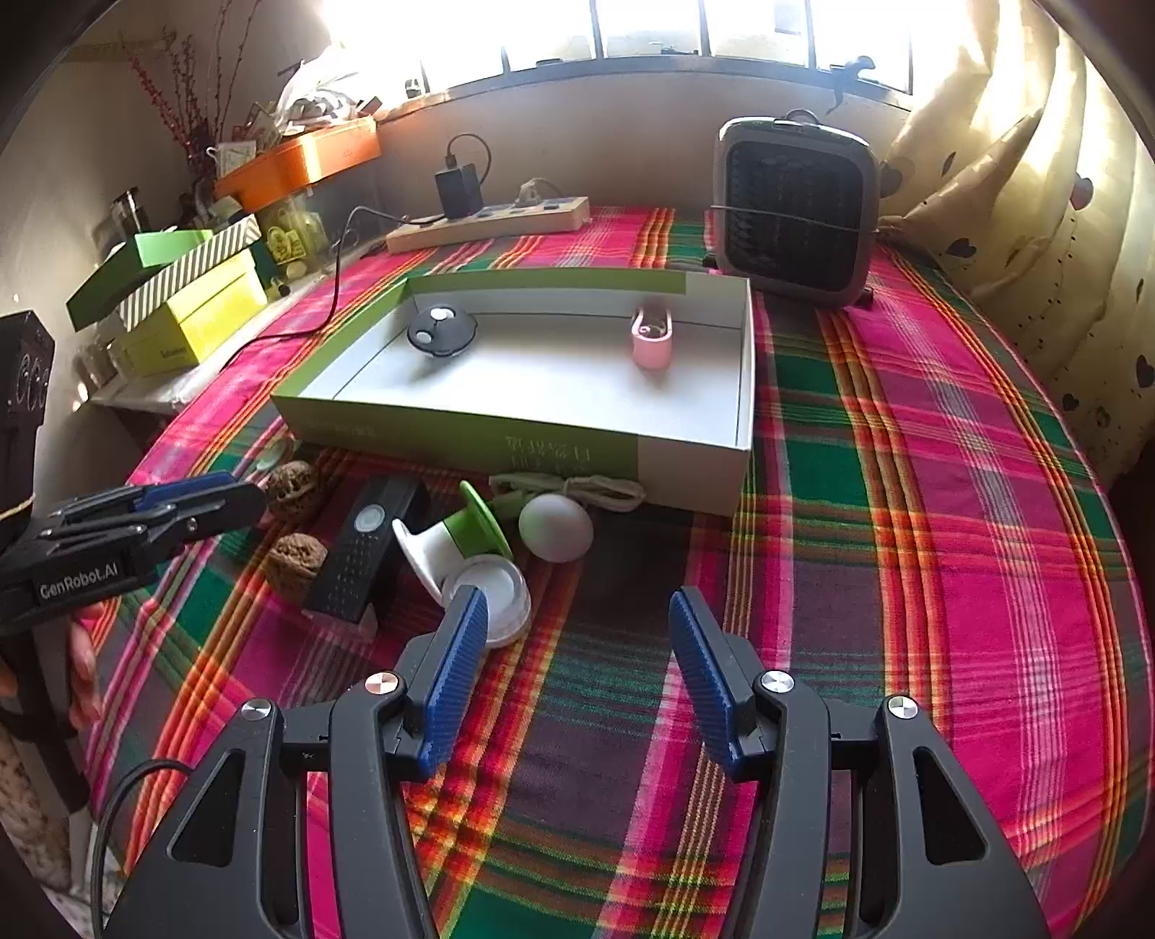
Tell me how wide the white ball is. I need it in centimeters. Reply in plain English.
2.5 centimeters
As seen in the photo, which lies farther from the camera: the white ball or the dark round gadget? Reply in plain English.
the dark round gadget
